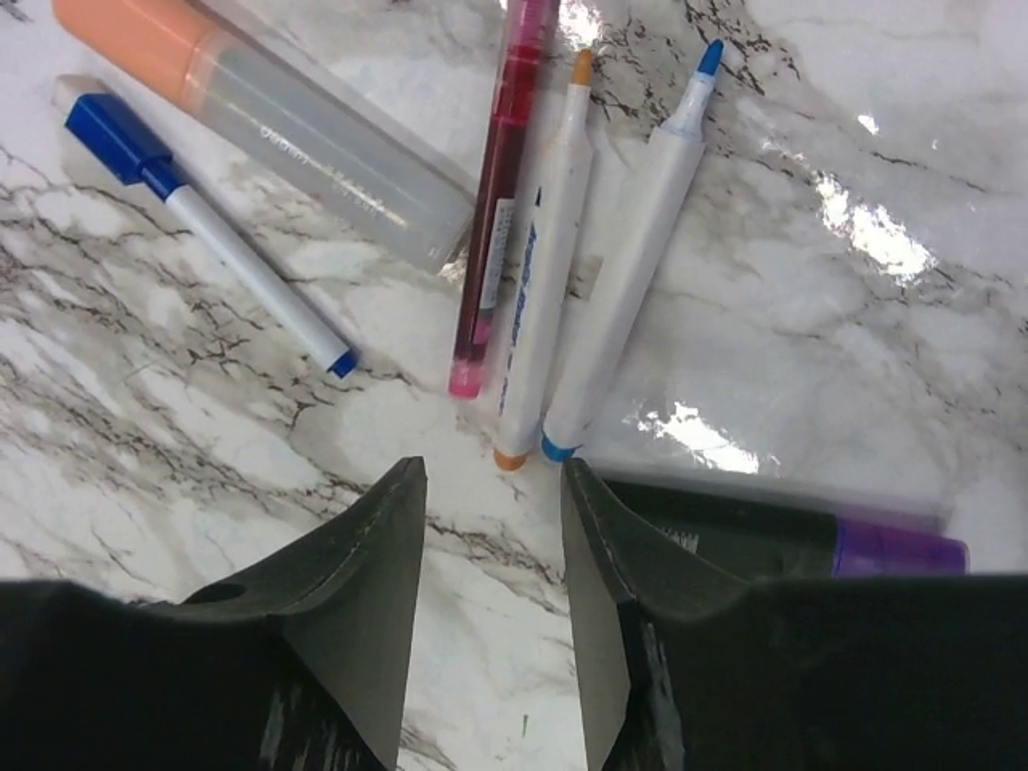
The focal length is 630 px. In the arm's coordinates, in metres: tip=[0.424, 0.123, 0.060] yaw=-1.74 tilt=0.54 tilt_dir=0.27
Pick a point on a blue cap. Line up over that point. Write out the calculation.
Blue cap: pixel (551, 450)
Spot straight below the gripper: (526, 414)
Gap right in the picture: about 0.008 m
Gap up in the picture: about -0.011 m
Picture right, in the arm's axes = (cos(yaw), sin(yaw)) = (cos(-1.74), sin(-1.74)) = (-0.168, -0.986)
Picture up, in the arm's axes = (-sin(yaw), cos(yaw)) = (0.986, -0.168)
Move = gap right * picture right + gap up * picture up = 0.008 * (-0.168, -0.986) + (-0.011) * (0.986, -0.168) = (-0.012, -0.006) m
New position = tip + move = (0.424, 0.123) + (-0.012, -0.006) = (0.412, 0.117) m
Distance to move = sqrt((-0.012)^2 + (-0.006)^2) = 0.013 m
Lined up already (within 0.02 m)? 0.013 < 0.02, so yes
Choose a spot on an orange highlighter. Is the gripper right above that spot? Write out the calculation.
Orange highlighter: pixel (177, 48)
Spot straight below the gripper: (526, 414)
Gap right in the picture: about -0.085 m
Gap up in the picture: about 0.095 m
Picture right, in the arm's axes = (cos(yaw), sin(yaw)) = (cos(-1.74), sin(-1.74)) = (-0.168, -0.986)
Picture up, in the arm's axes = (-sin(yaw), cos(yaw)) = (0.986, -0.168)
Move = gap right * picture right + gap up * picture up = -0.085 * (-0.168, -0.986) + 0.095 * (0.986, -0.168) = (0.108, 0.068) m
New position = tip + move = (0.424, 0.123) + (0.108, 0.068) = (0.532, 0.191) m
Distance to move = sqrt(0.108^2 + 0.068^2) = 0.128 m
Lined up (within 0.02 m)? 0.128 >= 0.02, so no
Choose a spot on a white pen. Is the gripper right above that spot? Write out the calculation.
White pen: pixel (654, 193)
Spot straight below the gripper: (526, 414)
Gap right in the picture: about 0.032 m
Gap up in the picture: about 0.060 m
Picture right, in the arm's axes = (cos(yaw), sin(yaw)) = (cos(-1.74), sin(-1.74)) = (-0.168, -0.986)
Picture up, in the arm's axes = (-sin(yaw), cos(yaw)) = (0.986, -0.168)
Move = gap right * picture right + gap up * picture up = 0.032 * (-0.168, -0.986) + 0.060 * (0.986, -0.168) = (0.054, -0.042) m
New position = tip + move = (0.424, 0.123) + (0.054, -0.042) = (0.478, 0.081) m
Distance to move = sqrt(0.054^2 + (-0.042)^2) = 0.068 m
Lined up (within 0.02 m)? 0.068 >= 0.02, so no
